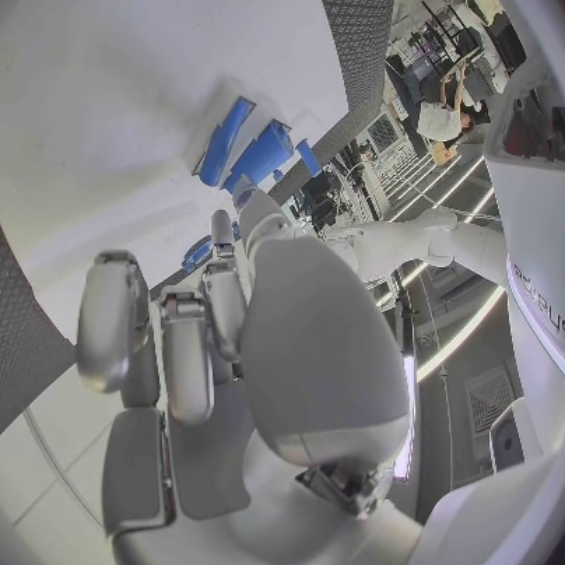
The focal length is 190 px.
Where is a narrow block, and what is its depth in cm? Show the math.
Position in the image: (224, 140)
Endpoints: (204, 183), (243, 98)
Apparent span = √((243 − 204)² + (183 − 98)²) = 94 px
True span ≈ 5.5 cm
Depth = focal length × true span ÷ apparent span = 190 × 5.5 ÷ 94 = 11.1 cm
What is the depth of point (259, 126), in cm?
11.8
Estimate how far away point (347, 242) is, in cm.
37.7
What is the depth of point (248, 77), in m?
0.093
